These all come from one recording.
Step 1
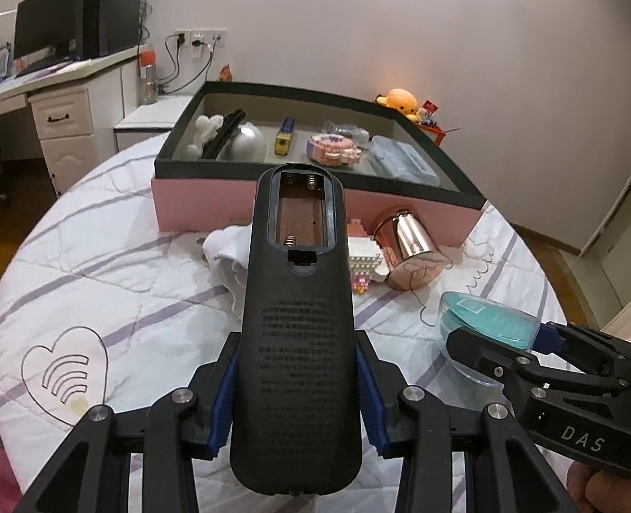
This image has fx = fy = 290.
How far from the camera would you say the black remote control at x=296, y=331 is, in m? In this image, the depth of the black remote control at x=296, y=331 is roughly 0.100 metres.
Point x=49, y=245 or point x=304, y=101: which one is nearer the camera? Looking at point x=49, y=245 and point x=304, y=101, what sits nearer the lens is point x=49, y=245.
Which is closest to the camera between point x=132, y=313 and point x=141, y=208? Of the two, point x=132, y=313 and point x=141, y=208, the one nearest the camera is point x=132, y=313.
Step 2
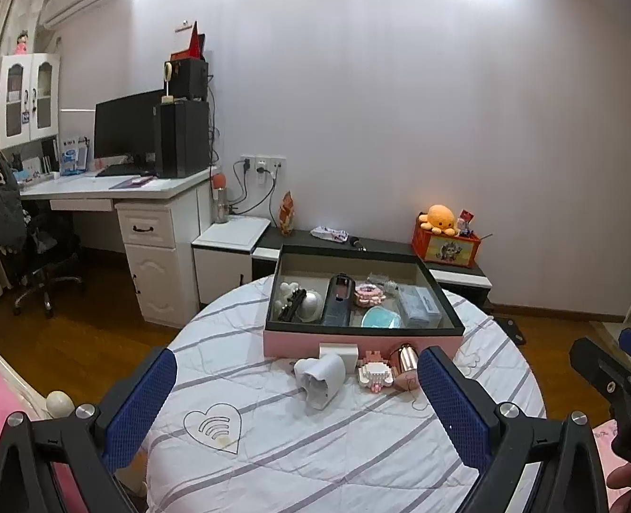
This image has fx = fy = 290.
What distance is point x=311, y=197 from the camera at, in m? Relative to the camera, point x=311, y=197 sits at a depth of 1.546 metres.
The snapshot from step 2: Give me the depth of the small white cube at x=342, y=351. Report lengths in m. Judging by eye, the small white cube at x=342, y=351 is 0.349 metres from the camera.
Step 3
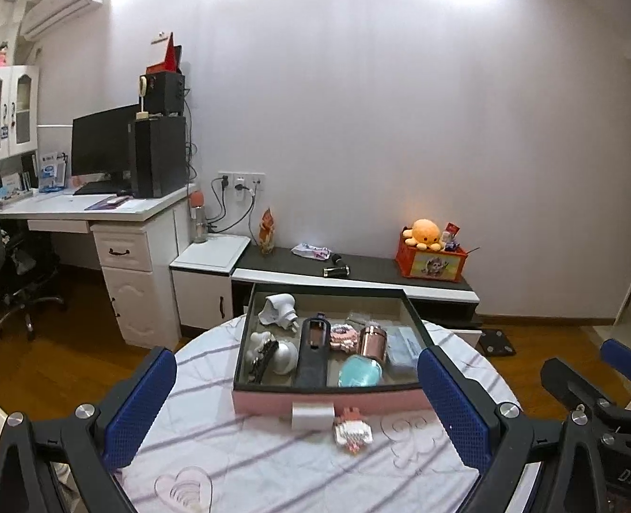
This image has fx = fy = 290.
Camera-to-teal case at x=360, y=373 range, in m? The camera is separated from the teal case at x=360, y=373 by 0.362 metres.
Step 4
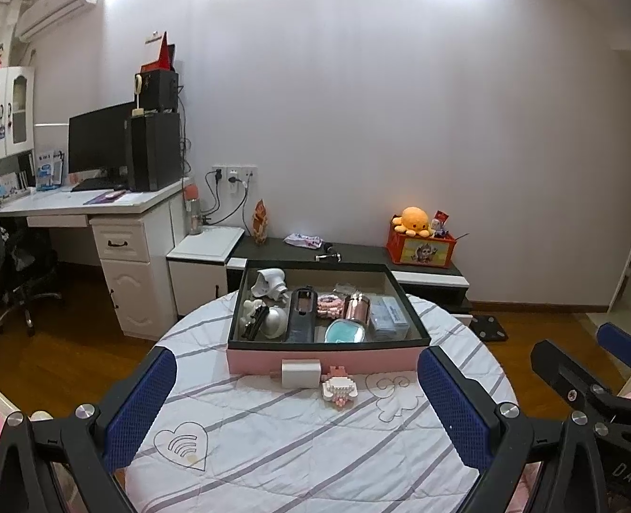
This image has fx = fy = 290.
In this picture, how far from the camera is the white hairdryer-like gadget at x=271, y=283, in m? The z-distance from the camera to the white hairdryer-like gadget at x=271, y=283 is 0.511 metres.
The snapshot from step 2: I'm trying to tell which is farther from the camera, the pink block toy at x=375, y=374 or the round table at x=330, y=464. Given the pink block toy at x=375, y=374 and the round table at x=330, y=464, the farther one from the lens is the pink block toy.
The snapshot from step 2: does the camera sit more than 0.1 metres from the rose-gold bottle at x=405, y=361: yes
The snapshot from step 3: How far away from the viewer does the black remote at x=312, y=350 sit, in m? The distance between the camera and the black remote at x=312, y=350 comes out to 0.402 metres.
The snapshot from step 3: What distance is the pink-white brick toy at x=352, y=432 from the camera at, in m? Judging by eye, the pink-white brick toy at x=352, y=432 is 0.291 metres from the camera.
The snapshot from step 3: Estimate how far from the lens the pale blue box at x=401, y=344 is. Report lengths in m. The estimated depth of the pale blue box at x=401, y=344 from the camera is 0.427 metres.
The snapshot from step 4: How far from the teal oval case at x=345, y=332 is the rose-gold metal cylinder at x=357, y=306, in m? The 3D distance between the rose-gold metal cylinder at x=357, y=306 and the teal oval case at x=345, y=332 comes to 0.052 metres.
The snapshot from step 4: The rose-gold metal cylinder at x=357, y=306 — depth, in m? The camera sees the rose-gold metal cylinder at x=357, y=306 at a depth of 0.447 metres.
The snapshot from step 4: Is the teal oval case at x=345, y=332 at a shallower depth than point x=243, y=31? yes
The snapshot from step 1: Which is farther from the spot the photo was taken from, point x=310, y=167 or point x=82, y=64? Out of point x=310, y=167 and point x=82, y=64, the one further from the camera is point x=82, y=64.
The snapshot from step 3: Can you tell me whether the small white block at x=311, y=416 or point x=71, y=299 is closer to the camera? Comparing the small white block at x=311, y=416 with point x=71, y=299, the nearer to the camera is the small white block at x=311, y=416.
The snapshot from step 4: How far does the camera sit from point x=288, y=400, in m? Along the camera's viewing axis, point x=288, y=400 is 0.333 metres out.
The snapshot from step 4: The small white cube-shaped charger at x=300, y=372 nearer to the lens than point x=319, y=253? yes
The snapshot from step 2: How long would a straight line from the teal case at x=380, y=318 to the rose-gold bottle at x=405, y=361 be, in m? A string stretched from the teal case at x=380, y=318 to the rose-gold bottle at x=405, y=361 would measure 0.085 metres.
